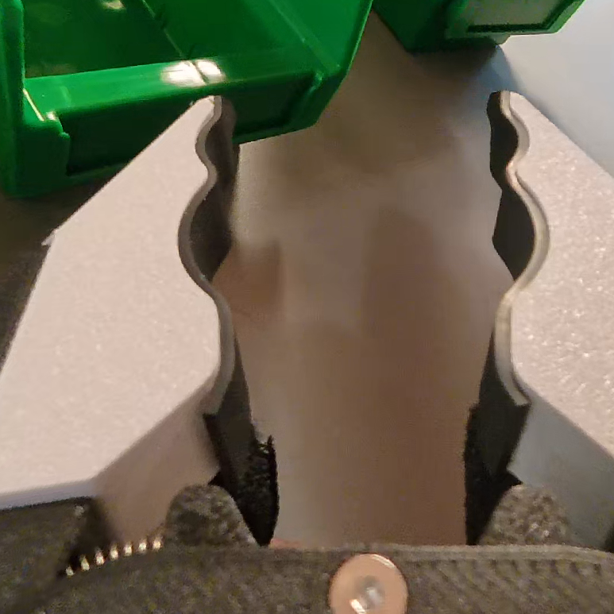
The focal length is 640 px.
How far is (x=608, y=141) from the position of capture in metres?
0.328

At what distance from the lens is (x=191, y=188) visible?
0.102 meters

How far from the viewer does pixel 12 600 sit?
0.063m

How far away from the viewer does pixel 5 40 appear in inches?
4.77

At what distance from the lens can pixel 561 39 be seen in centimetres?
37.4

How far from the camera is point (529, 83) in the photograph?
0.329 metres

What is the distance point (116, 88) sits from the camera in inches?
5.91

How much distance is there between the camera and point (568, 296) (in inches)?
3.21

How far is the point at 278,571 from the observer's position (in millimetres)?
58
